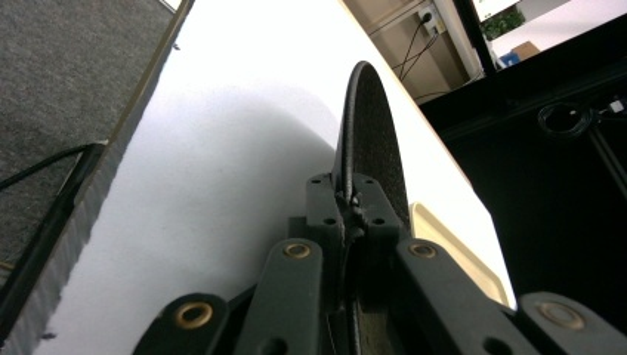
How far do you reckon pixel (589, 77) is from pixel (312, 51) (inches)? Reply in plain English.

Roughly 45.1in.

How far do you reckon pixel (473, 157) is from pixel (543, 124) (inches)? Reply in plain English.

Roughly 13.0in.

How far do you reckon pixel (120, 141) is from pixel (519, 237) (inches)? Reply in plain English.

Roughly 56.7in.

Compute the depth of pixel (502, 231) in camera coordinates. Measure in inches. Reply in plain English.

Its depth is about 50.2in.

